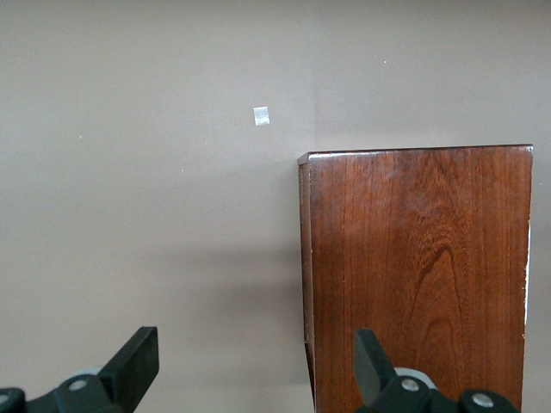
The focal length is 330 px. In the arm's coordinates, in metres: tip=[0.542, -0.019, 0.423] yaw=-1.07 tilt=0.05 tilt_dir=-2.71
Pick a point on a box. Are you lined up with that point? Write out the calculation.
Box: pixel (422, 275)
Going straight down, the gripper lands at: (273, 212)
Offset right in the picture ~ 0.178 m
Offset up in the picture ~ -0.048 m
Picture right, in the arm's axes = (cos(yaw), sin(yaw)) = (cos(-1.07), sin(-1.07)) = (0.480, -0.877)
Picture up, in the arm's axes = (-sin(yaw), cos(yaw)) = (0.877, 0.480)
Move = offset right * picture right + offset up * picture up = 0.178 * (0.480, -0.877) + (-0.048) * (0.877, 0.480) = (0.043, -0.179) m
Target = tip + move = (0.542, -0.019) + (0.043, -0.179) = (0.585, -0.198) m
Distance to move = sqrt(0.043**2 + (-0.179)**2) = 0.184 m
Lined up (within 0.02 m)? 0.184 >= 0.02, so no
